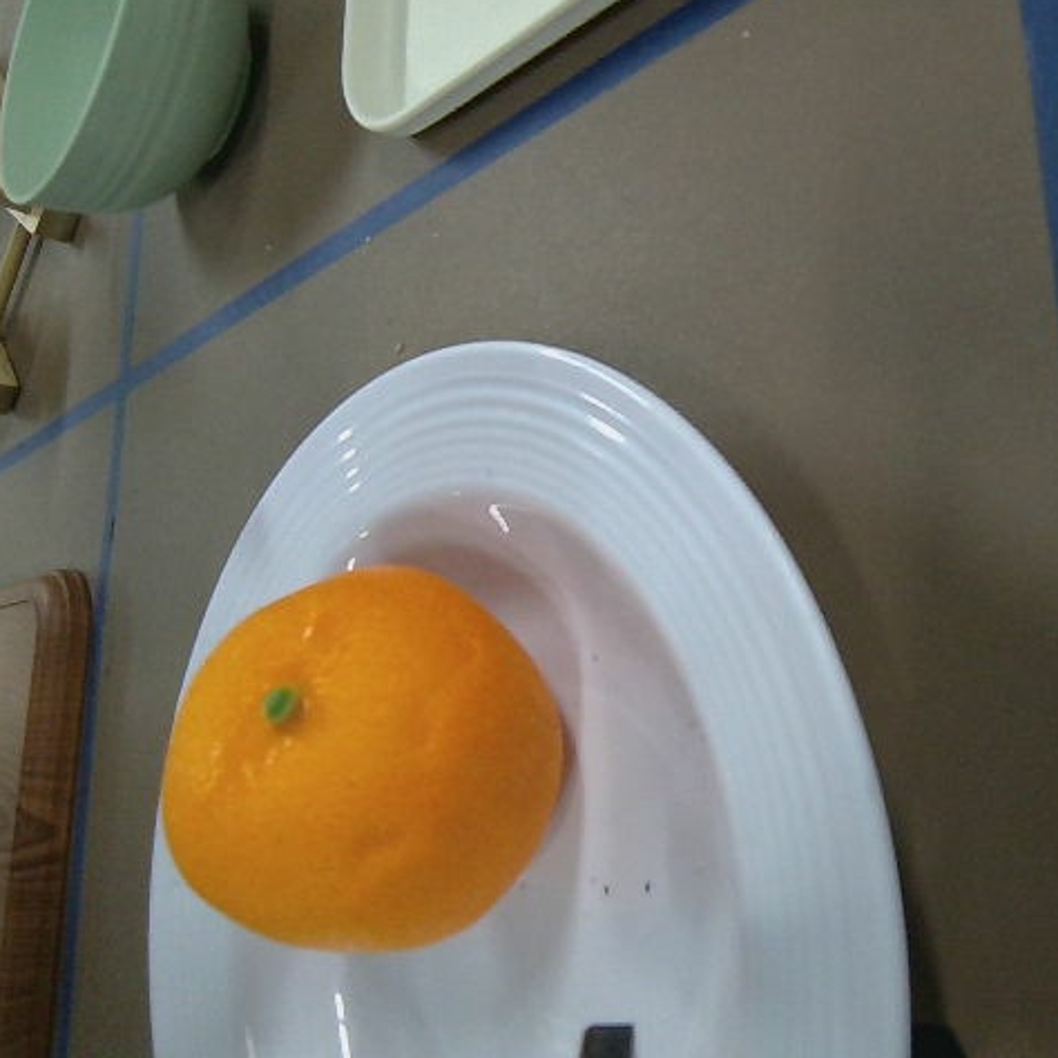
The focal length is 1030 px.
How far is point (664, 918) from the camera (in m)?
0.193
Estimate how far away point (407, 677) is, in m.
0.184
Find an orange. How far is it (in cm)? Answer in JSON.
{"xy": [364, 768], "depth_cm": 17.7}
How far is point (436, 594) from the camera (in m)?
0.200
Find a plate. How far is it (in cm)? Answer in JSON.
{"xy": [706, 902], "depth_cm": 18.7}
